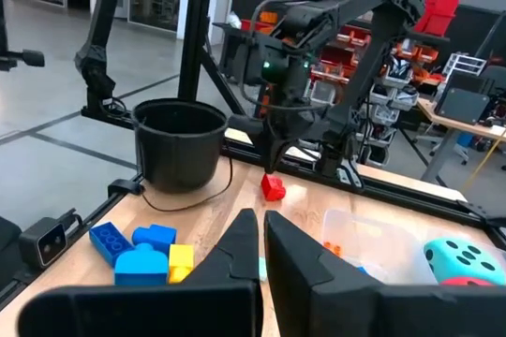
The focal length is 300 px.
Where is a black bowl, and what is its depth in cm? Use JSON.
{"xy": [181, 143], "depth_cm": 48.7}
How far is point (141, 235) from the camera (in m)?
0.420
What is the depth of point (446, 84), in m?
2.070
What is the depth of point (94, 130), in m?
2.534
